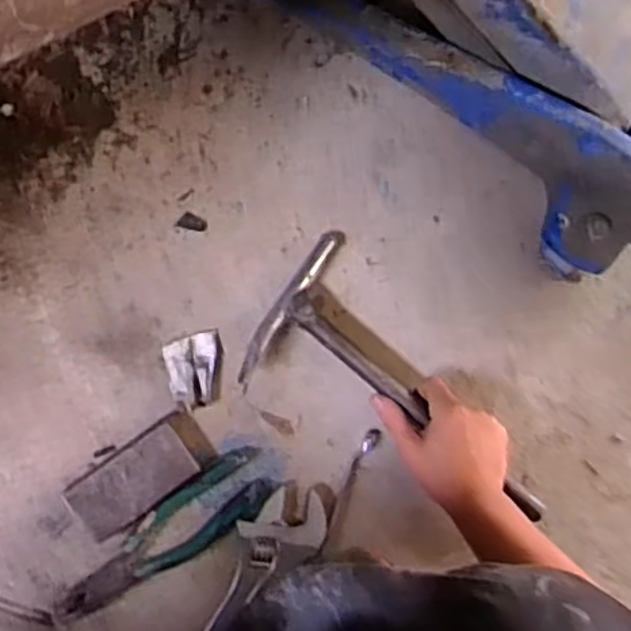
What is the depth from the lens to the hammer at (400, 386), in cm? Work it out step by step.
Edges: (238, 371), (544, 513)
Physical size across the view ≈ 30.6 cm
Size in the image = √((544 − 238)² + (513 − 371)²) = 337 px
Focal length ≈ 770 px
Distance from the camera = focal length × physical size / size in the image = 770 × 30.6 / 337 = 69.9 cm
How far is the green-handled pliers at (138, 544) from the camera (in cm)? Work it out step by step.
Edges: (60, 621), (271, 455)
Physical size across the view ≈ 23.6 cm
Size in the image = √((271 − 60)² + (621 − 455)²) = 268 px
Distance from the camera = focal length × physical size / size in the image = 770 × 23.6 / 268 = 67.8 cm
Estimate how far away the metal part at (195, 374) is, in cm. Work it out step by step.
Edges: (193, 332), (193, 409)
Physical size across the view ≈ 6.9 cm
Size in the image = 409 − 332 = 77 px
Distance from the camera = focal length × physical size / size in the image = 770 × 6.9 / 77 = 69.0 cm
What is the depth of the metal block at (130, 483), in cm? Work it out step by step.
Edges: (79, 520), (202, 430)
Physical size across the view ≈ 13.3 cm
Size in the image = √((202 − 79)² + (520 − 430)²) = 152 px
Distance from the camera = focal length × physical size / size in the image = 770 × 13.3 / 152 = 67.4 cm
